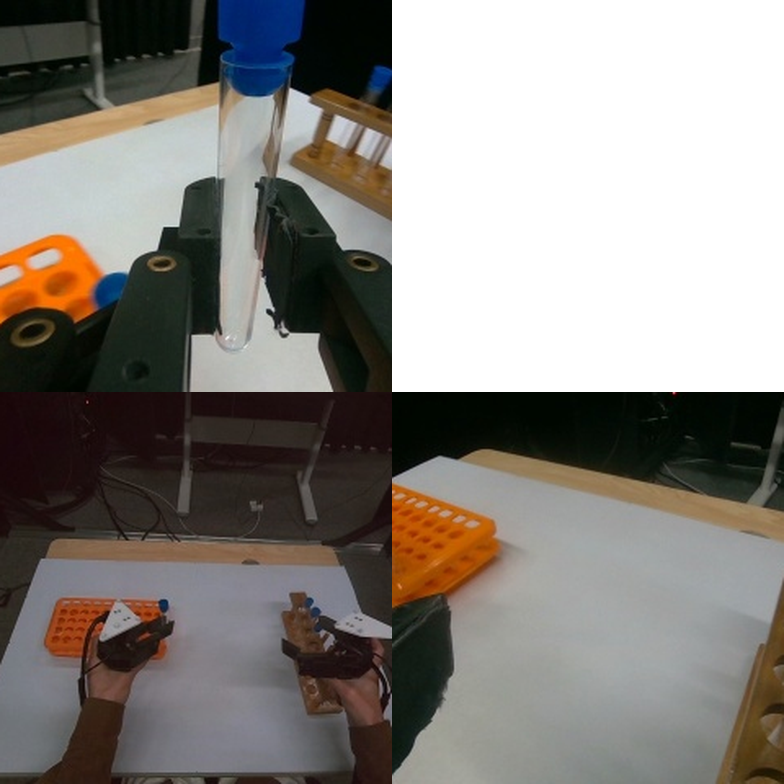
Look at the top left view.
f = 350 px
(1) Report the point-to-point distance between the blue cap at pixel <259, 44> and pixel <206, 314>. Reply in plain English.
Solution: A straight line from the blue cap at pixel <259, 44> to pixel <206, 314> would be 6.0 centimetres long.
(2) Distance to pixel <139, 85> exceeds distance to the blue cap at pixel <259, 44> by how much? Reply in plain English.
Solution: Seen from the camera, pixel <139, 85> lies further off than the blue cap at pixel <259, 44> by about 196.5 centimetres.
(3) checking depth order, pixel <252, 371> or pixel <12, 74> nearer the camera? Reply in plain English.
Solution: Comparing pixel <252, 371> and pixel <12, 74>, the smaller distance from the camera belongs to pixel <252, 371>.
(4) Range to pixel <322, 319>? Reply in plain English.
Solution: Pixel <322, 319> lies at roughly 7.9 centimetres from the camera.
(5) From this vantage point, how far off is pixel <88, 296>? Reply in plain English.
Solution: The depth at pixel <88, 296> is 19.2 centimetres.
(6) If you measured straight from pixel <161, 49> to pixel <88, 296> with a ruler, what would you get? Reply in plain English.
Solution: The vector from pixel <161, 49> to pixel <88, 296> has a length of 244.5 centimetres.
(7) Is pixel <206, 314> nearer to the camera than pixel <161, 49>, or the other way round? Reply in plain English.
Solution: Of pixel <161, 49> and pixel <206, 314>, the lower depth value goes to pixel <206, 314>.
